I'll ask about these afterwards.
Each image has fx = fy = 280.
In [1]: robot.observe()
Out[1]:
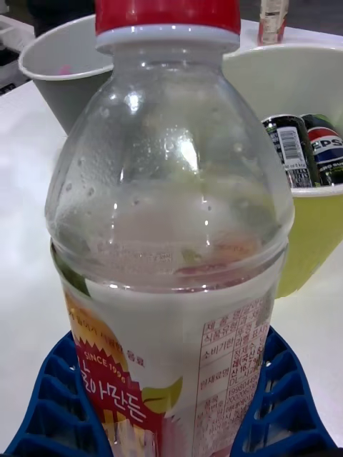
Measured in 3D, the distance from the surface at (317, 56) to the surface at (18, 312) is 19.3 inches.
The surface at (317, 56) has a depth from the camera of 11.1 inches.
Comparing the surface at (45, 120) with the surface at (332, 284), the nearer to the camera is the surface at (332, 284).
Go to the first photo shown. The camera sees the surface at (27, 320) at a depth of 15.5 inches.
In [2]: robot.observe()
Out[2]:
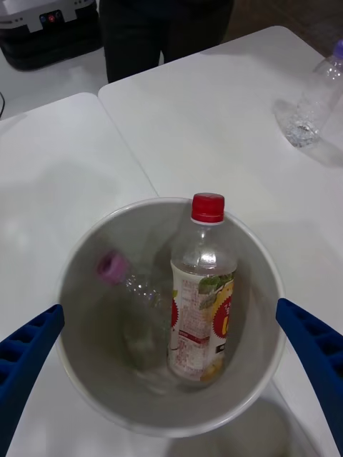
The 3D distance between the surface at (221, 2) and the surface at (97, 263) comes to 33.2 inches.
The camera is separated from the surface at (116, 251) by 12.6 inches.
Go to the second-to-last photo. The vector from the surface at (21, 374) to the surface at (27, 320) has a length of 2.8 inches.
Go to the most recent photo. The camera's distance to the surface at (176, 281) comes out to 11.1 inches.
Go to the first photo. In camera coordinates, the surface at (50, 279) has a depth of 17.1 inches.
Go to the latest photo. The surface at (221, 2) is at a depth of 30.2 inches.
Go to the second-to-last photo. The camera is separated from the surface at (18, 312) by 15.9 inches.
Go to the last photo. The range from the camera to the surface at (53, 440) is 15.3 inches.
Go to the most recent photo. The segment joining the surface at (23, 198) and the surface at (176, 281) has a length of 16.8 inches.
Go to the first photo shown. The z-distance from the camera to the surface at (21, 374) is 13.8 inches.
